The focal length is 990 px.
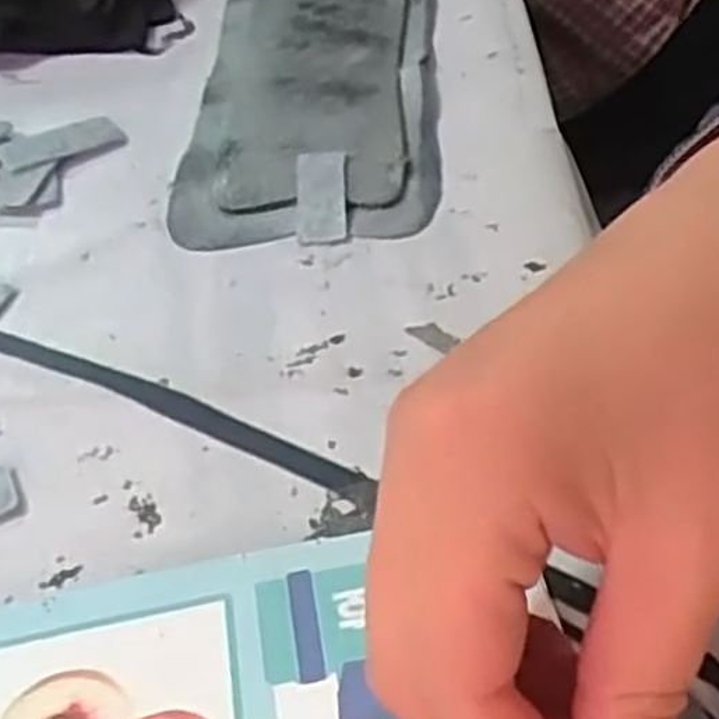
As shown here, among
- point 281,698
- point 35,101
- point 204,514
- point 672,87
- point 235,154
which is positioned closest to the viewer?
point 281,698

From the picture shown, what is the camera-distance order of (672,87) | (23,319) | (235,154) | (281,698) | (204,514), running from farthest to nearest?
(672,87) > (235,154) > (23,319) > (204,514) > (281,698)

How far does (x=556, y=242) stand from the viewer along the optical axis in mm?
350

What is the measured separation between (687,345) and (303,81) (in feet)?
1.02

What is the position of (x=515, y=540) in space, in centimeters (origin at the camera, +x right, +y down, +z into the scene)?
(2.5, 2.9, 15.7)

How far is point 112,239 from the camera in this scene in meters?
0.37

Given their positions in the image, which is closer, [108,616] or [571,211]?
[108,616]

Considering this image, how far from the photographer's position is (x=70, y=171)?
0.41 meters

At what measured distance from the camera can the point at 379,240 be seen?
0.36m

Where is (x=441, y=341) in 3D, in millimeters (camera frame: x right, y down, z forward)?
(27, -6, 318)

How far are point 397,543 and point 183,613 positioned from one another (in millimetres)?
98

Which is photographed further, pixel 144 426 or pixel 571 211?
pixel 571 211

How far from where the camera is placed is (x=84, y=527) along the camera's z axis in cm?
27.9

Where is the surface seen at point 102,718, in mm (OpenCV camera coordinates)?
(-58, 81, 233)

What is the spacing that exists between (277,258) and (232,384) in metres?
0.06

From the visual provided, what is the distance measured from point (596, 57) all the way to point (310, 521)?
755 millimetres

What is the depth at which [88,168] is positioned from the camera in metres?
0.41

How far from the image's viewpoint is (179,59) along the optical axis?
481 mm

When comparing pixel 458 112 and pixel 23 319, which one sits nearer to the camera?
pixel 23 319

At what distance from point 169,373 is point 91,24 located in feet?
0.81

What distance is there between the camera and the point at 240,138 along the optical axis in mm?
405

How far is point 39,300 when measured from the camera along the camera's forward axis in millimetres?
350

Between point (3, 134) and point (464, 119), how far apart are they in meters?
0.19
